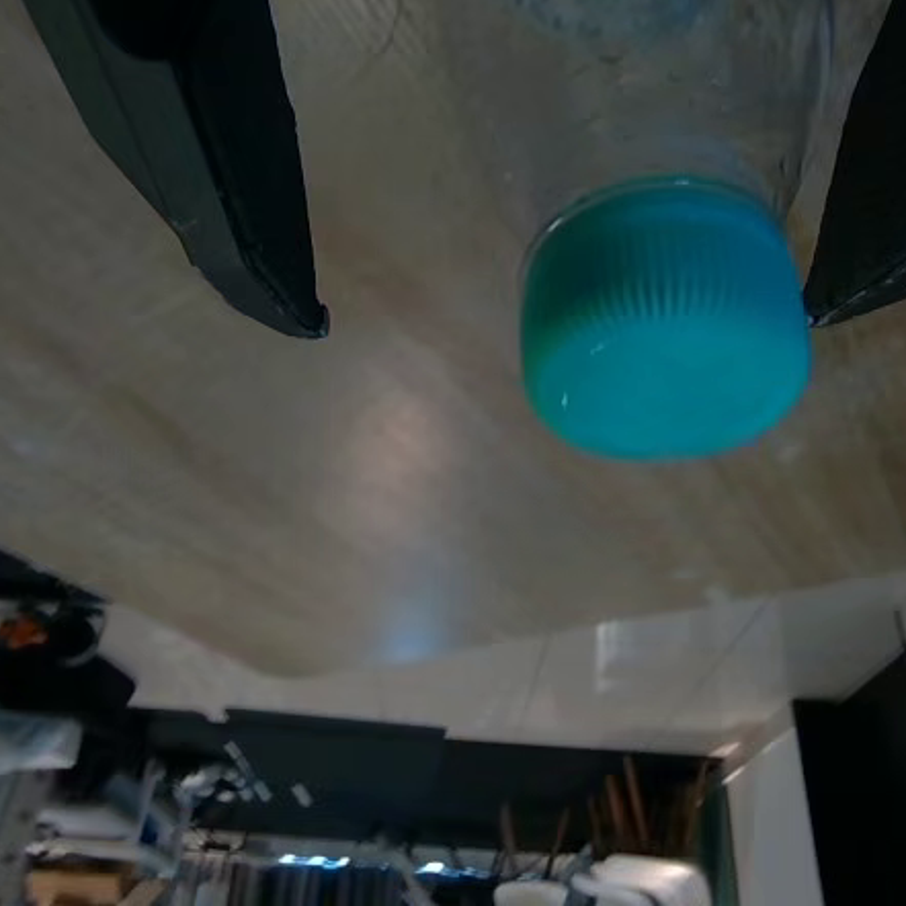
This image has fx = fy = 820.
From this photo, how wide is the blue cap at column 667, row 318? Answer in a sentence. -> That'd be about 30 mm.
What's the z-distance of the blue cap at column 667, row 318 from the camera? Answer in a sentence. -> That's 81 mm.
